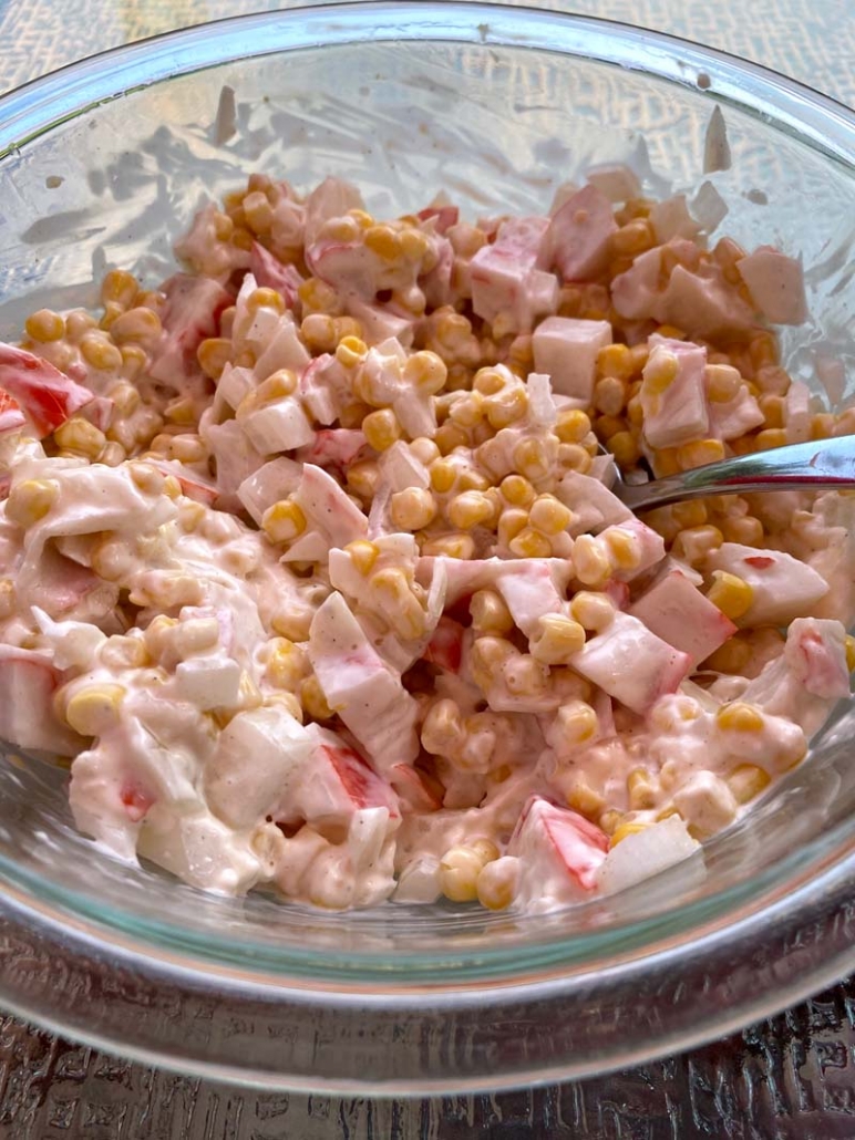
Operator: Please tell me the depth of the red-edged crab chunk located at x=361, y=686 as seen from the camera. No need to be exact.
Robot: 12 in
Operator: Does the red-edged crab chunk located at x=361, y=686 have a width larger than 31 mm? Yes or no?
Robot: no
